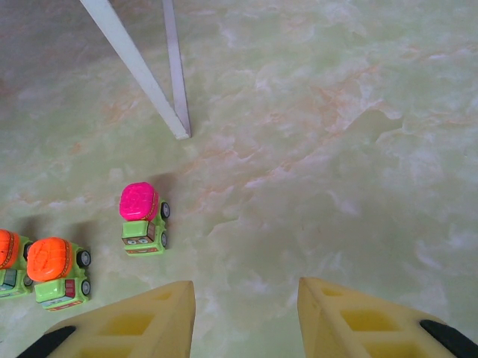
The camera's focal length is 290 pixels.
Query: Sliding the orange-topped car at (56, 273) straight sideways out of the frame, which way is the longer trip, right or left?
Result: right
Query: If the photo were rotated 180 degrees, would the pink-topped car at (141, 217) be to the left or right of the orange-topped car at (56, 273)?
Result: left
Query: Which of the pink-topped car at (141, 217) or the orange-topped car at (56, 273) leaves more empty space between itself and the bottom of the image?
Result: the pink-topped car
